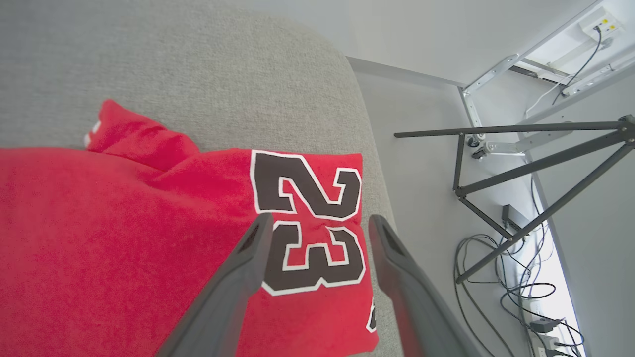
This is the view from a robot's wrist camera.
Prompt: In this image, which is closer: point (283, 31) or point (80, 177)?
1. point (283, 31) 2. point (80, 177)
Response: 2

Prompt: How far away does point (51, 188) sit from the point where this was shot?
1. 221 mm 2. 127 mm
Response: 2

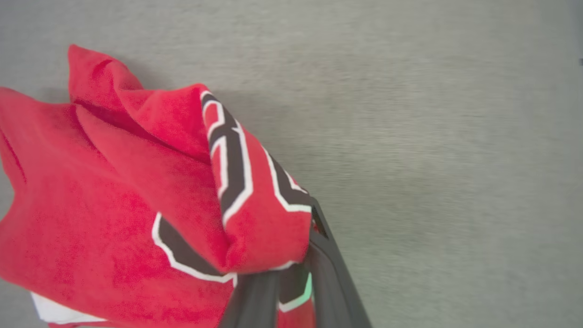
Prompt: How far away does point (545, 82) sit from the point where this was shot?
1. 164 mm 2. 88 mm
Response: 1

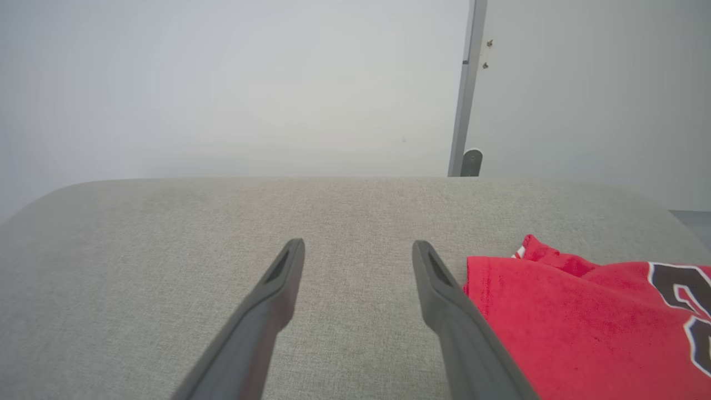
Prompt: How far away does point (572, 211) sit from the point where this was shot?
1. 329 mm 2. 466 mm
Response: 1

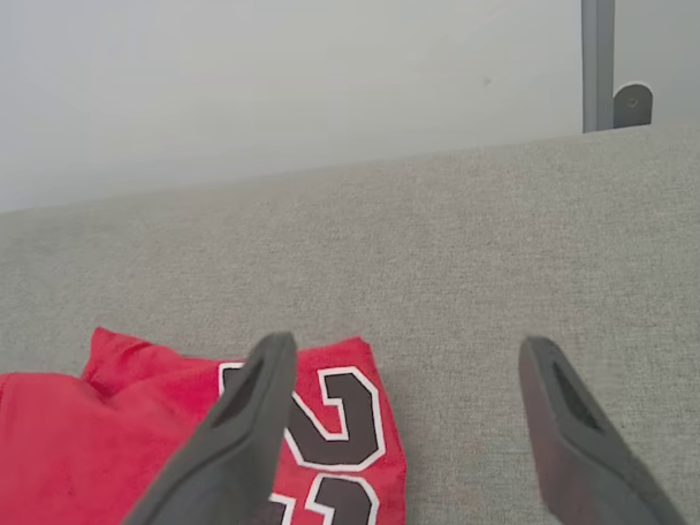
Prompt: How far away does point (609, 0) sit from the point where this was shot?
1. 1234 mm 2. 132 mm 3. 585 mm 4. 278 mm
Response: 3

